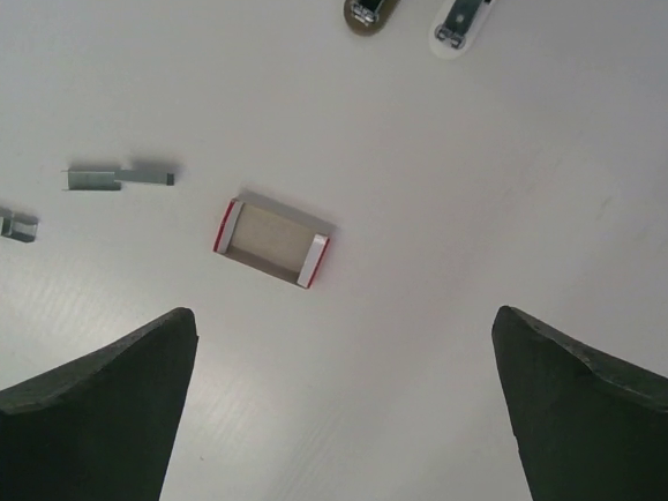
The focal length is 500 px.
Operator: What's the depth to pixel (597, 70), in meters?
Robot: 0.305 meters
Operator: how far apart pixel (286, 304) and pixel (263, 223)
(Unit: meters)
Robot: 0.056 meters
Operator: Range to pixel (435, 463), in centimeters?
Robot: 34.6 centimeters
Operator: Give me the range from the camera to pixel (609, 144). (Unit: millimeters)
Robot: 310 millimeters
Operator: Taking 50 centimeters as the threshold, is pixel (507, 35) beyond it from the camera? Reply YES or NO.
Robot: NO
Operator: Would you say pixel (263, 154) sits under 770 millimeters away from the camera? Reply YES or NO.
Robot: YES
